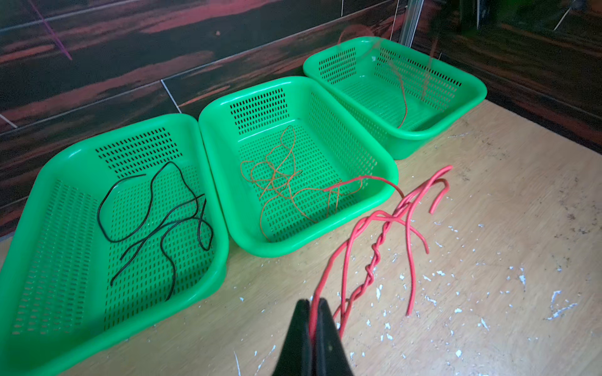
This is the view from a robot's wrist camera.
(1) Depth reading at point (164, 232)?
Options: 73.5 inches | 15.2 inches | 161.3 inches | 33.5 inches
Solution: 15.2 inches
(2) Can you tell how far point (479, 121) is from the camera?
Options: 64.6 inches | 30.2 inches | 20.6 inches | 44.2 inches
Solution: 20.6 inches
(3) Please report the distance between the lens and point (161, 121).
Options: 17.0 inches | 9.1 inches
Solution: 17.0 inches
(4) How far is point (161, 121) located from point (437, 219)?
Options: 22.3 inches | 32.3 inches | 10.7 inches | 15.4 inches
Solution: 22.3 inches
(5) camera to point (376, 151) distance pls
Options: 20.7 inches | 13.8 inches | 9.2 inches | 6.1 inches
Solution: 13.8 inches
(6) Distance of point (503, 181) from the lens?
Options: 27.3 inches | 16.6 inches | 10.1 inches
Solution: 16.6 inches
(7) Find the depth of point (370, 345).
Options: 24.6 inches | 5.1 inches | 11.3 inches | 2.4 inches
Solution: 11.3 inches
